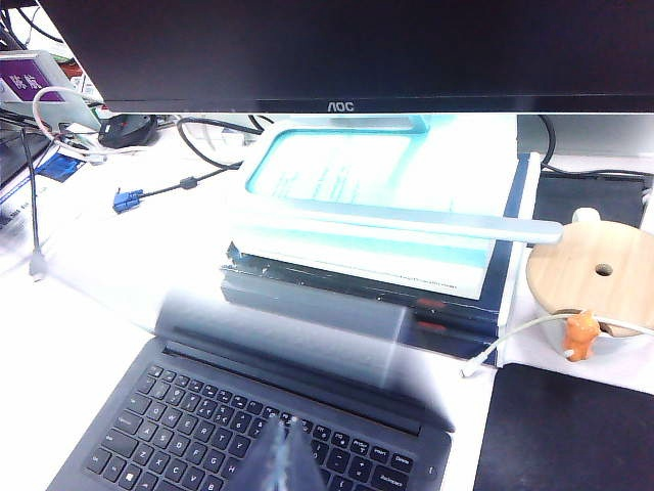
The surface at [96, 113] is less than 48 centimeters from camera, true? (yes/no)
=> no
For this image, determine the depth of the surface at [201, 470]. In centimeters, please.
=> 38.7
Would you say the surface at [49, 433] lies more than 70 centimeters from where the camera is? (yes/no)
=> no
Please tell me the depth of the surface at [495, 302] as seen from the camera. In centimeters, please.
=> 39.1
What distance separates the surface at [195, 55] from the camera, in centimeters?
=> 38.9
